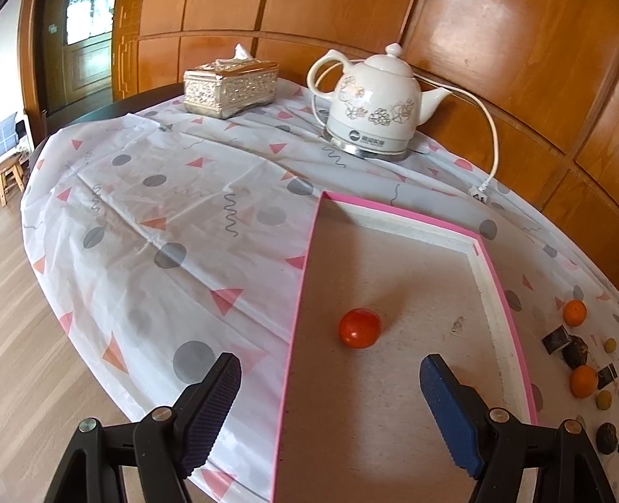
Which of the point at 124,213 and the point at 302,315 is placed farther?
the point at 124,213

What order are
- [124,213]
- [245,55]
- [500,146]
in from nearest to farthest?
[124,213] → [500,146] → [245,55]

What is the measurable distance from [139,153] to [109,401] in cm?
34.1

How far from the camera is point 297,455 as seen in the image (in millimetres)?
133

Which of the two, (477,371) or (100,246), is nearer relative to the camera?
(477,371)

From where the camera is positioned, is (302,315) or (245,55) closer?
(302,315)

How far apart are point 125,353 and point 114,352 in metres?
0.01

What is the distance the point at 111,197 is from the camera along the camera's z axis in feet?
0.89

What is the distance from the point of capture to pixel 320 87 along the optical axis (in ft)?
1.85

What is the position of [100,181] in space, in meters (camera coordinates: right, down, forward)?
(-0.278, -0.100, 0.291)

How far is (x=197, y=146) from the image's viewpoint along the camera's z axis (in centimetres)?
37.7

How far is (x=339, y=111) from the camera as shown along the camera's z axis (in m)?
0.41

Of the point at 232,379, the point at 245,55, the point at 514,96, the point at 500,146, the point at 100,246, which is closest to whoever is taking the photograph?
the point at 232,379

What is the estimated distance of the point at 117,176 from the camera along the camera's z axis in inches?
12.02

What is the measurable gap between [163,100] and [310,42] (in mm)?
368

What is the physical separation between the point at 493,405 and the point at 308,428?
0.15m

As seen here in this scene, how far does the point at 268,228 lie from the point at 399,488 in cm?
24.4

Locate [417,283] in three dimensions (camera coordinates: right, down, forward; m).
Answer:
(0.100, 0.029, 0.247)

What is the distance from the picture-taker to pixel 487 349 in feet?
0.68

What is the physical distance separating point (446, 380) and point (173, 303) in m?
0.19

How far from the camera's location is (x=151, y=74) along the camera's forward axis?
870 millimetres

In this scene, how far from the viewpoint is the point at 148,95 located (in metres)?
0.57

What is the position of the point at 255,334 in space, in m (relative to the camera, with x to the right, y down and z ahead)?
(-0.038, 0.057, 0.189)
